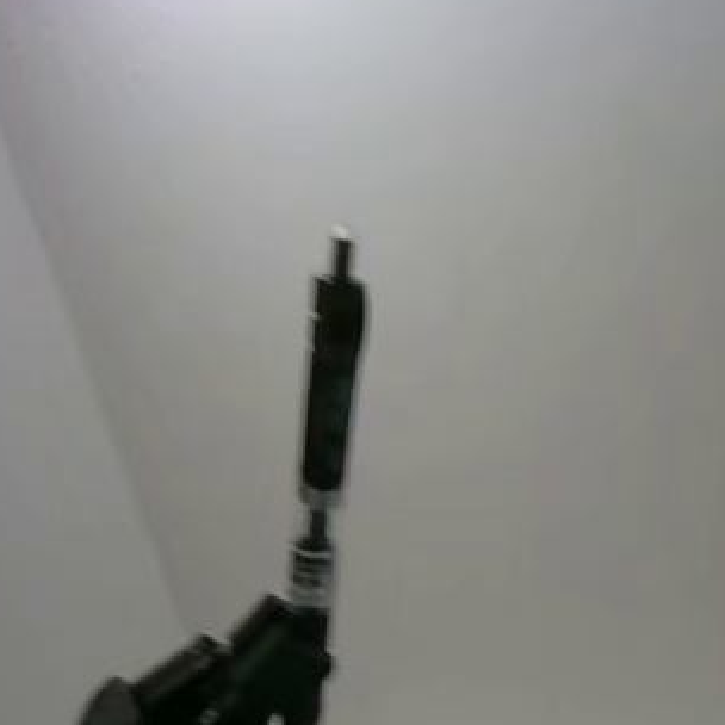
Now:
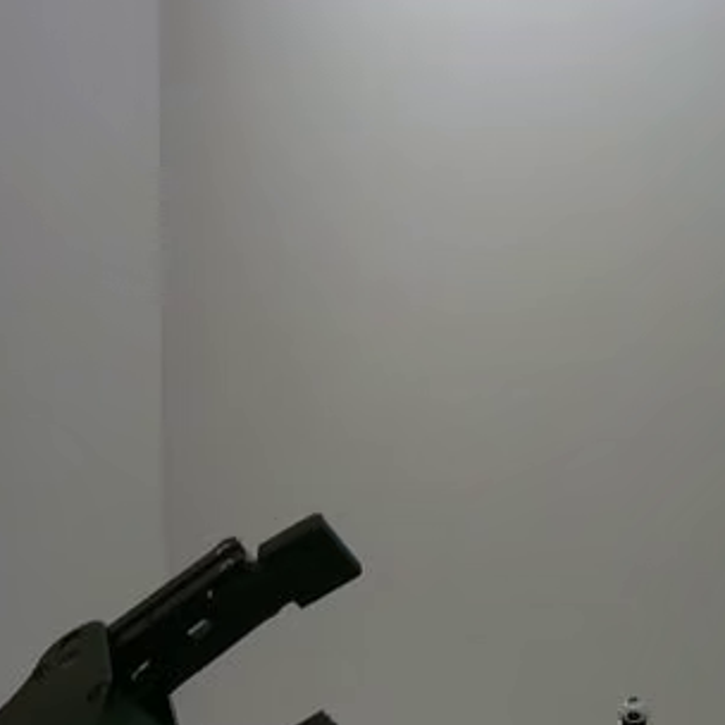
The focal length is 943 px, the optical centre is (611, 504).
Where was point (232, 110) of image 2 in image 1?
[86, 172]
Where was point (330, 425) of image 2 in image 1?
[279, 441]
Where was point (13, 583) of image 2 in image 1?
[42, 672]
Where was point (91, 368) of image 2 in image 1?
[42, 456]
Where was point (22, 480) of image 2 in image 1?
[17, 578]
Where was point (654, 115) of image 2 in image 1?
[474, 65]
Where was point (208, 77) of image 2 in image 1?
[52, 146]
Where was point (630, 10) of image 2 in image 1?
out of view
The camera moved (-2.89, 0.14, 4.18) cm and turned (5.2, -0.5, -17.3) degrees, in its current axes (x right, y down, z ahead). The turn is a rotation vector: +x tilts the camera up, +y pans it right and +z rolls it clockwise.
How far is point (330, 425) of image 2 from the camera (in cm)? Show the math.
In image 1: (279, 441)
Lens distortion: small
With the camera's turn undone = (279, 441) rotated by (-5.2, 0.5, 17.3) degrees = (311, 432)
Parallax in x = 311 - 330 = -19 px
Pixels from centre = 311 - 611 = -300 px
Depth = (focal length * move right - pixels from centre * move ahead) / parallax = (943 * (-2.89) - (-300) * 4.18) / (-19) = (-2725.27 - (-1254)) / (-19) = -1471.27 / (-19) = 77.4 cm
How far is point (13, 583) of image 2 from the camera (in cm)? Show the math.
In image 1: (42, 672)
Lens distortion: too large to triangulate
Depth ~ 81.6 cm
